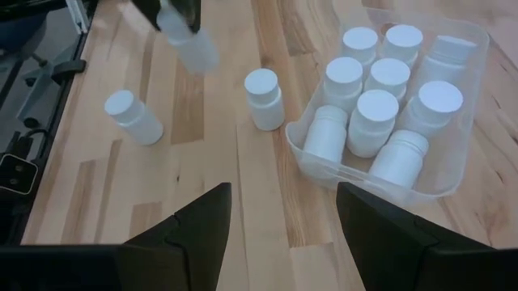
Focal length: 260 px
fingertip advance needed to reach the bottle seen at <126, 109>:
19 cm
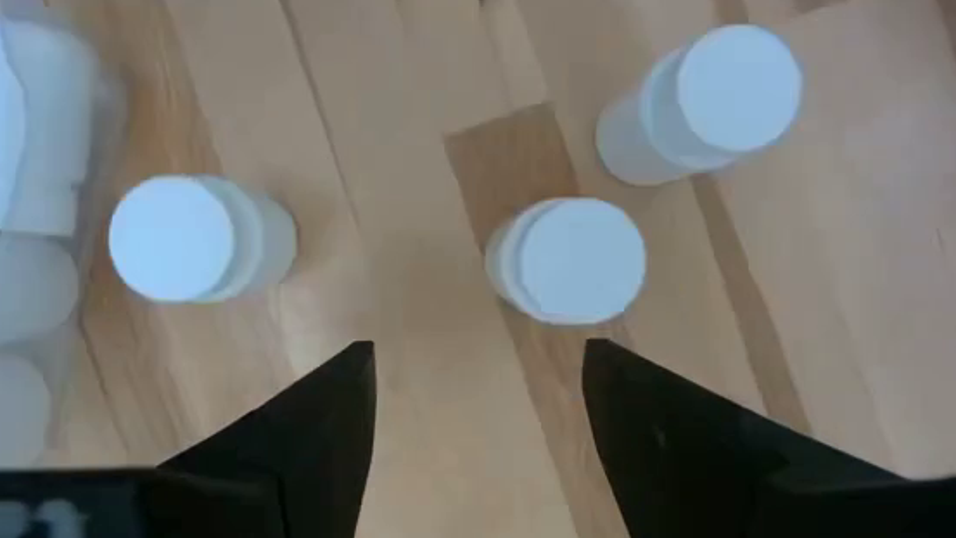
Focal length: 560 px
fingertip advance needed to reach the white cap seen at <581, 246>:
5 cm
